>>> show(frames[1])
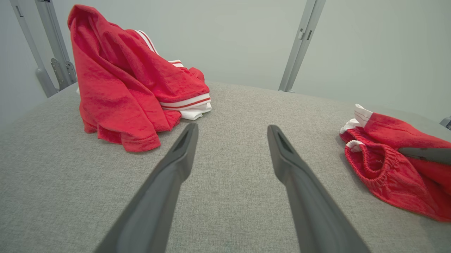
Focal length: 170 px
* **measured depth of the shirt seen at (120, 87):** 22.1 centimetres
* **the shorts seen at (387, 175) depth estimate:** 20.7 centimetres
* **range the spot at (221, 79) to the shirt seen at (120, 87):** 56.2 centimetres
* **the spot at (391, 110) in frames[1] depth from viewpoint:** 48.0 centimetres
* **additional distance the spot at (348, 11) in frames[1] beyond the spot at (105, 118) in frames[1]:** 38.9 centimetres
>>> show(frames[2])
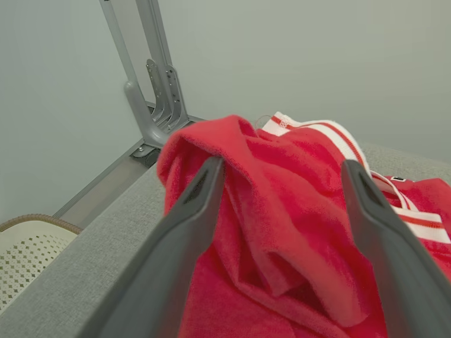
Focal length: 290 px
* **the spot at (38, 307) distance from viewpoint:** 22.5 centimetres
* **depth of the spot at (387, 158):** 27.8 centimetres
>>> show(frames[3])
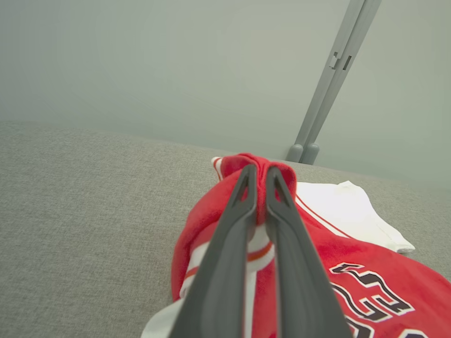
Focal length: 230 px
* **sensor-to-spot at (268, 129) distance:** 62.1 centimetres
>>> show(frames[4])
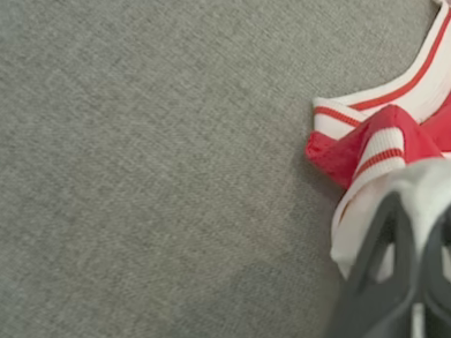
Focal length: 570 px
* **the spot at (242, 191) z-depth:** 17.5 centimetres
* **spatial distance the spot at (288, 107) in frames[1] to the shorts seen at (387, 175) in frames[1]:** 20.4 centimetres
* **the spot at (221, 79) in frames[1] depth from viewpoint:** 75.3 centimetres
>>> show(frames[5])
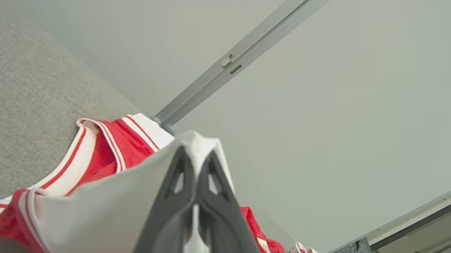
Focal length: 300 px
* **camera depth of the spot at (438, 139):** 101.8 centimetres
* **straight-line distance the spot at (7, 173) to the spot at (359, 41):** 80.9 centimetres
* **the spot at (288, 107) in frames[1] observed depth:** 37.3 centimetres
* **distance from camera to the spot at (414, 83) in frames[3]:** 52.4 centimetres
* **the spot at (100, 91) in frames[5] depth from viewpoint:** 37.9 centimetres
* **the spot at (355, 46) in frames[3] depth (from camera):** 48.5 centimetres
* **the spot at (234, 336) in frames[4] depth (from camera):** 15.7 centimetres
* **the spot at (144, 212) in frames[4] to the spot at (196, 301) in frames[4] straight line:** 2.7 centimetres
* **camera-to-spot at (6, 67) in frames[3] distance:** 55.2 centimetres
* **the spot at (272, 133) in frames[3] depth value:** 62.8 centimetres
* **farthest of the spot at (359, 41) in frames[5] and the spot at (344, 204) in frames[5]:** the spot at (344, 204) in frames[5]
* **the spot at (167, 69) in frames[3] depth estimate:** 53.6 centimetres
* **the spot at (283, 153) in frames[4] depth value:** 18.7 centimetres
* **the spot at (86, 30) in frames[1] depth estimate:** 20.0 centimetres
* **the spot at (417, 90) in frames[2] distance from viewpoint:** 42.7 centimetres
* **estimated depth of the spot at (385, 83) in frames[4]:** 22.8 centimetres
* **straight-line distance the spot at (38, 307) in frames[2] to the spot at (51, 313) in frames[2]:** 1.4 centimetres
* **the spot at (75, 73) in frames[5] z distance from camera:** 35.2 centimetres
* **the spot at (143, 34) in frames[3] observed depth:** 49.3 centimetres
